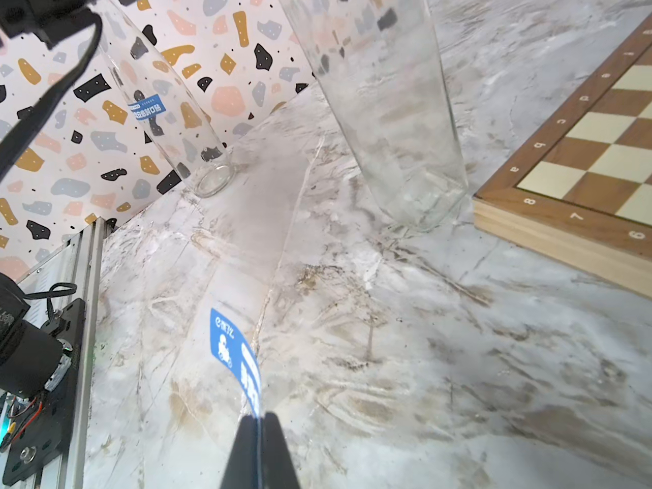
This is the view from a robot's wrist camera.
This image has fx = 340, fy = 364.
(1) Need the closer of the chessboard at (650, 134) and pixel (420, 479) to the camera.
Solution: I'd say pixel (420, 479).
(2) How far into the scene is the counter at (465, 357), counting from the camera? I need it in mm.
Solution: The counter at (465, 357) sits about 228 mm away.
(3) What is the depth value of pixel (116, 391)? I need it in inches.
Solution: Estimated at 12 in.
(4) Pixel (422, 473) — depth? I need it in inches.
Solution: It's about 8 in away.
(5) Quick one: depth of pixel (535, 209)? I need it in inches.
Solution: 9 in, roughly.
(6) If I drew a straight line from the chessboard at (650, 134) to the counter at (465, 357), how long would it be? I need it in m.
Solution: Best guess: 0.17 m.
